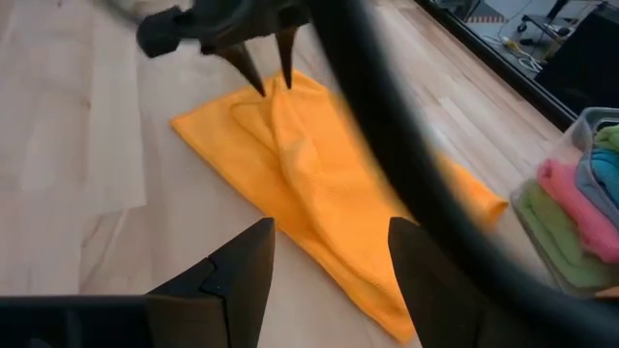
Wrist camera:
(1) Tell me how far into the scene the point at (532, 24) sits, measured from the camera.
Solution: roughly 100.5 in
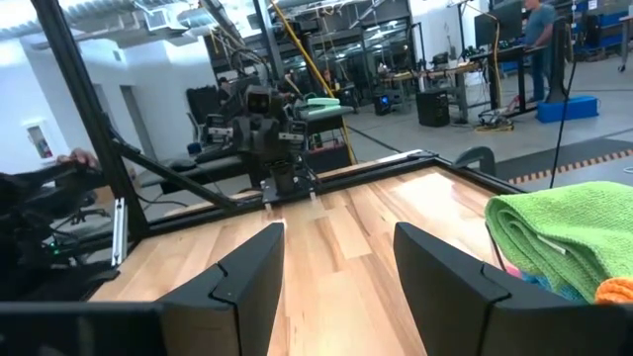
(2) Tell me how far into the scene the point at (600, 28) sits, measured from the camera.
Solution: roughly 163.6 in
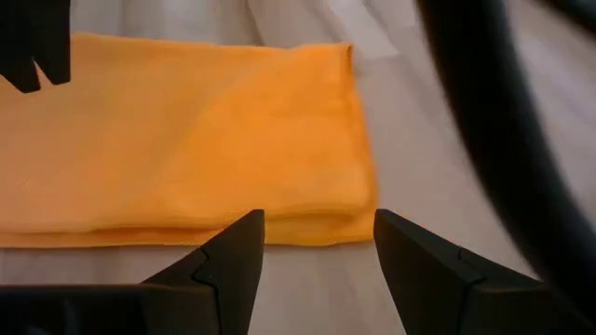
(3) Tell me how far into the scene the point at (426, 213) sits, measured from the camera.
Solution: roughly 8.0 in
